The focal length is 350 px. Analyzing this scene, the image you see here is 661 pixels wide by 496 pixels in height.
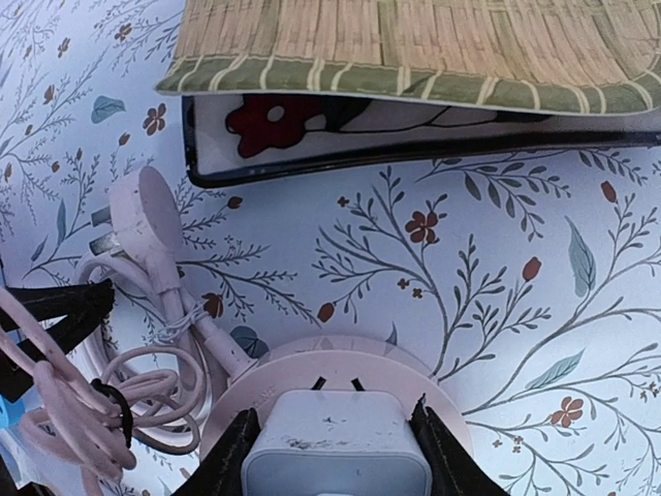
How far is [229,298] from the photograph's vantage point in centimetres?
15.0

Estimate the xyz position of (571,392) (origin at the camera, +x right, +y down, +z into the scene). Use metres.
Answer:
(0.103, 0.063, 0.119)

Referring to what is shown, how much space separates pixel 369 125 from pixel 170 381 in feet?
0.384

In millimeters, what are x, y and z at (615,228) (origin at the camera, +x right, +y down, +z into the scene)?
(119, -7, 116)

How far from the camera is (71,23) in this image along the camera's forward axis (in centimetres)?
18.4

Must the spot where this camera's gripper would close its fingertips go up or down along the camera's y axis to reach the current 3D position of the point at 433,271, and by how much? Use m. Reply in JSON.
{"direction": "up", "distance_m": 0.042}

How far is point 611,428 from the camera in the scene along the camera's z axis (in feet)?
0.371

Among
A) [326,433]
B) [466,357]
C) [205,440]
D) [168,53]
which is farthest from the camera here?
[168,53]

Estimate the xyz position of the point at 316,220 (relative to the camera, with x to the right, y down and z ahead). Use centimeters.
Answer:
(-0.6, -1.0, 14.2)

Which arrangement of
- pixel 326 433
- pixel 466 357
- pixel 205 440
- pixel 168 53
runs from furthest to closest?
1. pixel 168 53
2. pixel 466 357
3. pixel 205 440
4. pixel 326 433

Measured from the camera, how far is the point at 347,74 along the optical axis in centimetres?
9.4

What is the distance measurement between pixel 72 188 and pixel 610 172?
284 mm

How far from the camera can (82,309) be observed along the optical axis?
0.392 ft

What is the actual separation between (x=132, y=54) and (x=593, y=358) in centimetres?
28.6

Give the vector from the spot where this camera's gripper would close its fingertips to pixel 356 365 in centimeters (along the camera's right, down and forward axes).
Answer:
(0.6, -1.4, 1.4)

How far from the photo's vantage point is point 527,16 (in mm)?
105

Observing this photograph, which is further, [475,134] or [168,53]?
[168,53]

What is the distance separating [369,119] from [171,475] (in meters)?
0.212

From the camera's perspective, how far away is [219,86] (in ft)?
0.337

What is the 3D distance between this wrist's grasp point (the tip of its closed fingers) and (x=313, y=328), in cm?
5.3

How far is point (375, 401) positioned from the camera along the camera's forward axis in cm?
9.5

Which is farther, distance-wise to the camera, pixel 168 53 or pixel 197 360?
pixel 168 53

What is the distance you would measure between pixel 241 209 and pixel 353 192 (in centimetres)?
4.9

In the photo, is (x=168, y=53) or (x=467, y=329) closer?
(x=467, y=329)

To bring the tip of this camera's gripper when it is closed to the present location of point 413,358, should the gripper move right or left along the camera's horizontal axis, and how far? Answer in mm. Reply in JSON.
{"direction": "right", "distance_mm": 31}

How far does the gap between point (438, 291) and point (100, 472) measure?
130mm

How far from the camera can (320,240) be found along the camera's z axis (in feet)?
0.465
